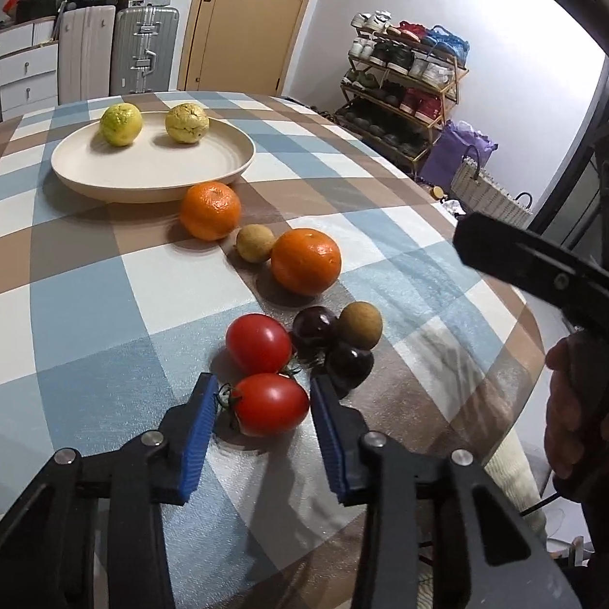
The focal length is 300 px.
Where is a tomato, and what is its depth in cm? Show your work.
Position in the image: (259, 342)
Edge pixels: (226, 346), (290, 341)
Size in pixels = √((290 - 226)² + (346 - 341)²) = 64 px
Actual size ≈ 2.9 cm
Depth = focal length · actual size / size in pixels = 300 · 2.9 / 64 = 13.6 cm
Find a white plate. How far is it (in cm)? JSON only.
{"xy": [154, 169], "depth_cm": 24.2}
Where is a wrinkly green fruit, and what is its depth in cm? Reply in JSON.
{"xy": [186, 121], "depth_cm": 25.6}
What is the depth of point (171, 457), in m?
0.071
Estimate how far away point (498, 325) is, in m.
0.226
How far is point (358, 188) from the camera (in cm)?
31.6
